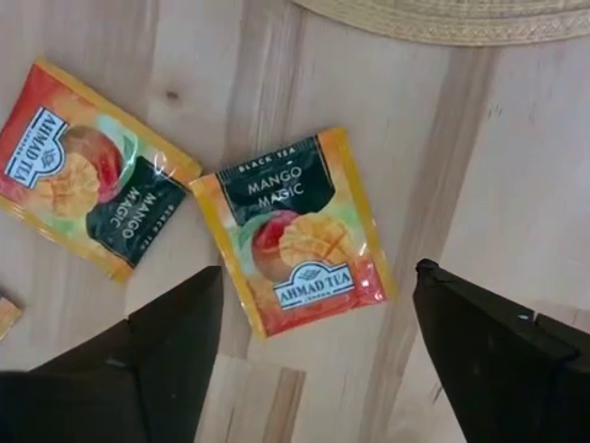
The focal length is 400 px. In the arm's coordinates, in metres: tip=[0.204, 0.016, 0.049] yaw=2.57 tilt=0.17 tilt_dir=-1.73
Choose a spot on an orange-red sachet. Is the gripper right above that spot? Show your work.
Orange-red sachet: pixel (291, 231)
Going straight down, the gripper lands at: (324, 233)
Error right in the picture ≈ -0.014 m
Error up in the picture ≈ 0.001 m
Picture right, in the arm's axes = (cos(yaw), sin(yaw)) = (cos(2.57), sin(2.57)) = (-0.841, 0.541)
Picture up, in the arm's axes = (-sin(yaw), cos(yaw)) = (-0.541, -0.841)
Move = error right × picture right + error up × picture up = -0.014 × (-0.841, 0.541) + 0.001 × (-0.541, -0.841) = (0.011, -0.008) m
New position = tip + move = (0.204, 0.016) + (0.011, -0.008) = (0.215, 0.008) m
Distance to move = √(0.011² + (-0.008)²) = 0.014 m
Lined up (within 0.02 m)? 0.014 < 0.02, so yes
